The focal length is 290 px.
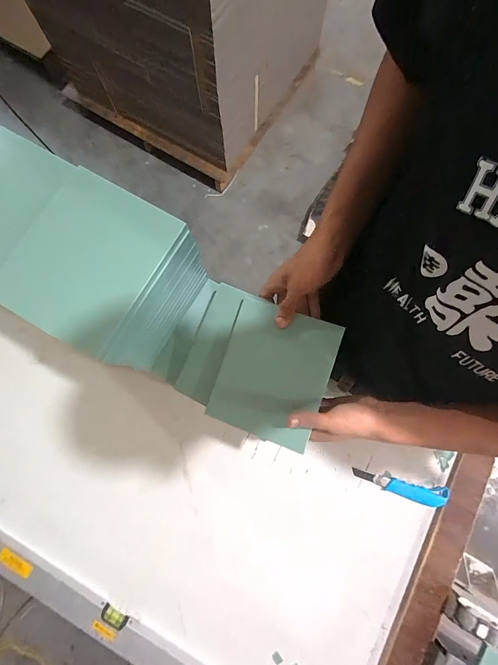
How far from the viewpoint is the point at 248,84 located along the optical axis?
139.8cm

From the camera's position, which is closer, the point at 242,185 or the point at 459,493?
the point at 459,493

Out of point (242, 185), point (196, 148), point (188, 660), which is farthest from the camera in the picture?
point (242, 185)

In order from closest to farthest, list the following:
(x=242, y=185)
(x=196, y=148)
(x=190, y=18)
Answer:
1. (x=190, y=18)
2. (x=196, y=148)
3. (x=242, y=185)

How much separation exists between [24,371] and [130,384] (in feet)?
1.071

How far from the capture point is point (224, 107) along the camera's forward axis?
1378 mm

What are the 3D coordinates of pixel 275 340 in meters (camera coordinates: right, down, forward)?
(0.039, 0.012, 0.434)

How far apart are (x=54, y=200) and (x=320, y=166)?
70.27 inches

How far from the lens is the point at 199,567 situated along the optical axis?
0.618 meters

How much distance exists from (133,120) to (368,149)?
5.218 ft

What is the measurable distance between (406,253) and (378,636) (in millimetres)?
756

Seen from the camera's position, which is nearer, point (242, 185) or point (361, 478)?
point (361, 478)

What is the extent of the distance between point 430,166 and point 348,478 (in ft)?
1.998

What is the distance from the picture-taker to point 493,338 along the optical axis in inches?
11.44

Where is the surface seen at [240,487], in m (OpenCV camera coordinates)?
(-0.020, 0.355, 0.665)

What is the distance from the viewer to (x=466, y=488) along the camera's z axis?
62.9 centimetres

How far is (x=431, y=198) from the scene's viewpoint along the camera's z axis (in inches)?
14.28

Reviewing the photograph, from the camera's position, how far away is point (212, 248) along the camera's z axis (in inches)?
62.01

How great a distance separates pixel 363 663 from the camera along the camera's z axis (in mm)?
581

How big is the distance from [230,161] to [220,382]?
5.134 feet

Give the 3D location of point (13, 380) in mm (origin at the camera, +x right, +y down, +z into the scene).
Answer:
(-601, 121, 743)

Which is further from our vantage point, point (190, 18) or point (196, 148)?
point (196, 148)

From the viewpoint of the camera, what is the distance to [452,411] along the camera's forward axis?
0.392 meters
